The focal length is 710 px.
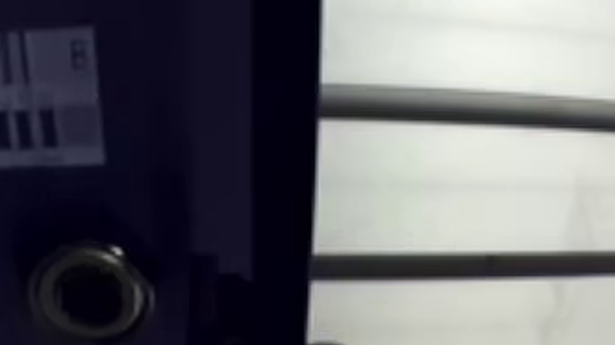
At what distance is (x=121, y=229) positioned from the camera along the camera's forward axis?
182 mm

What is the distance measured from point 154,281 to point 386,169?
0.070 m

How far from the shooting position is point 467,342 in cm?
22.4

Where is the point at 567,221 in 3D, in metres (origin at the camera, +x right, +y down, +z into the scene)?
(0.081, 0.014, 0.210)

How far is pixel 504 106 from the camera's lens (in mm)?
194

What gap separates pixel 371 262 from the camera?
20.8 centimetres

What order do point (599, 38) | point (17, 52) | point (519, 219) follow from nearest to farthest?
point (17, 52)
point (599, 38)
point (519, 219)

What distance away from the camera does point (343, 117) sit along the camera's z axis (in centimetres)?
18.8

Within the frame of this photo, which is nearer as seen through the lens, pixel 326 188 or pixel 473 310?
pixel 326 188

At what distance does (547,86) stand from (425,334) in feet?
0.283

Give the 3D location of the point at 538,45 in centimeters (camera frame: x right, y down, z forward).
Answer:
(6.3, -3.5, 18.5)

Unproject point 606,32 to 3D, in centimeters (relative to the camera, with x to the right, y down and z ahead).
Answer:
(8.5, -4.0, 18.6)

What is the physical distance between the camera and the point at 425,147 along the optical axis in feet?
0.634

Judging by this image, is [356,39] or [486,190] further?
[486,190]

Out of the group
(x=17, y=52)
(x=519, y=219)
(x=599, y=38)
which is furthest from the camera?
(x=519, y=219)

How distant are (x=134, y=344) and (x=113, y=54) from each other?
0.086 meters

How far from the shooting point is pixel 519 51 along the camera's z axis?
7.27 inches

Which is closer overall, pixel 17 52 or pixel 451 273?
pixel 17 52

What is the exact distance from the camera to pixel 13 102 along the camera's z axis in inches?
6.45

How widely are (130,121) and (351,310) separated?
89 millimetres

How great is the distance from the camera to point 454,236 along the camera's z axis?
8.11 inches

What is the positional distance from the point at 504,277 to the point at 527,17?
3.23 inches

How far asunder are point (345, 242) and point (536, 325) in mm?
77
